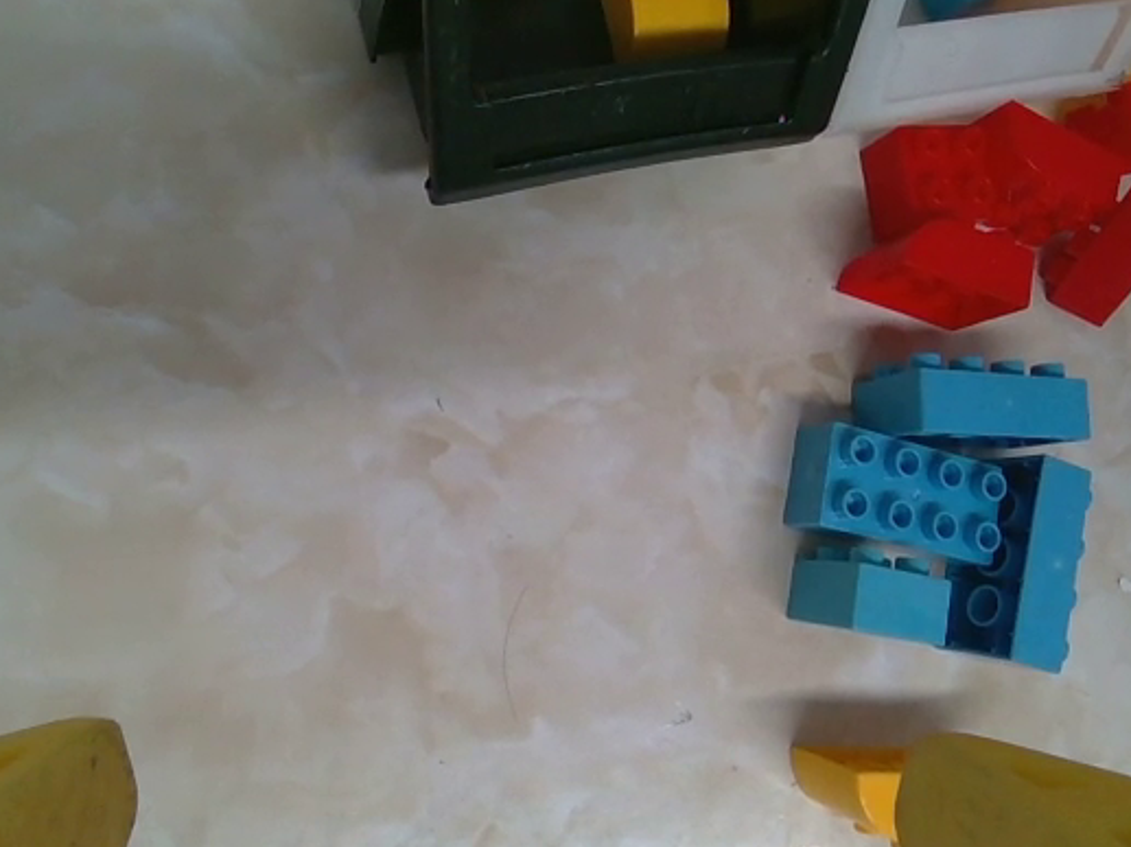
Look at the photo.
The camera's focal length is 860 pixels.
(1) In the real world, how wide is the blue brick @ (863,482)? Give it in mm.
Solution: 30 millimeters.
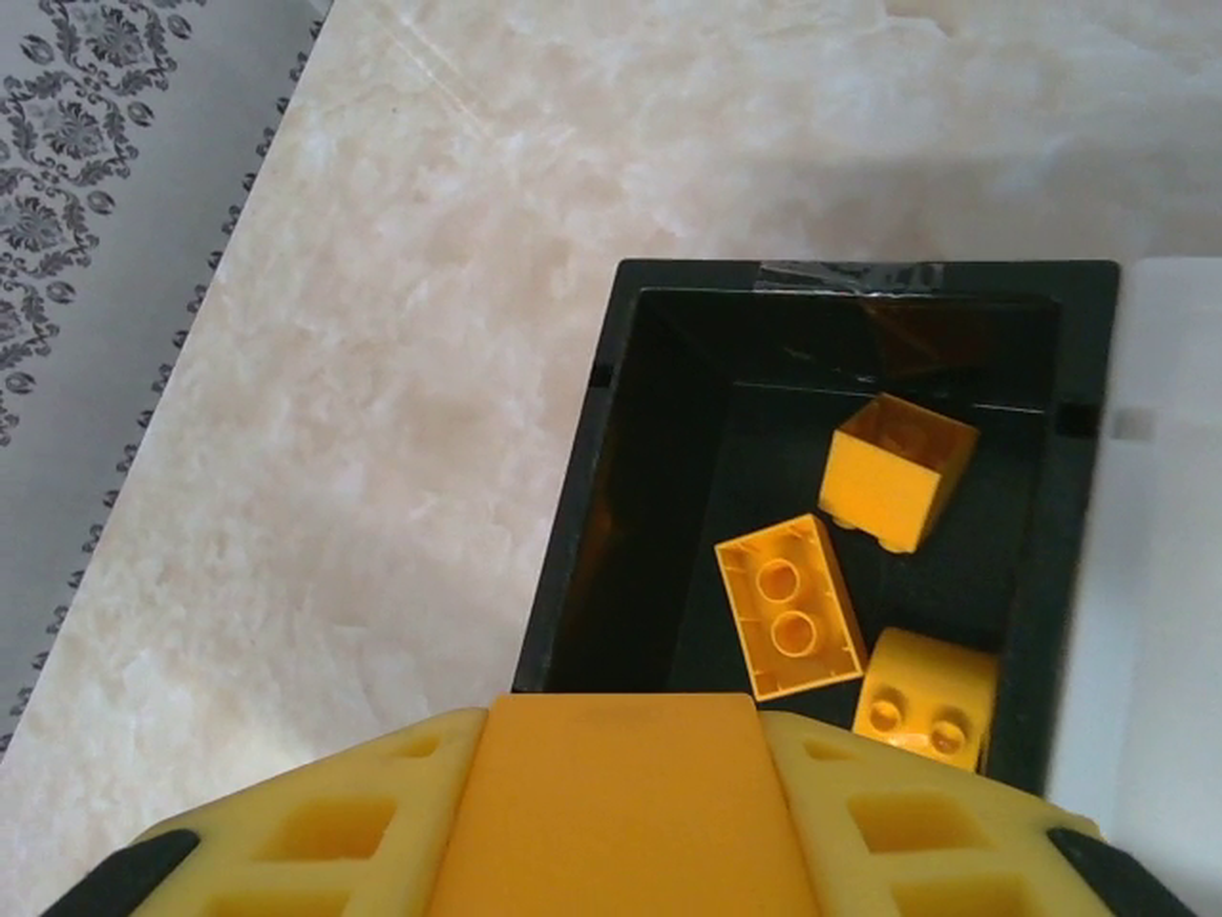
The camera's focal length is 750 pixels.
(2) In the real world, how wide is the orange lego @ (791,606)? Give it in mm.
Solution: 34 millimeters.
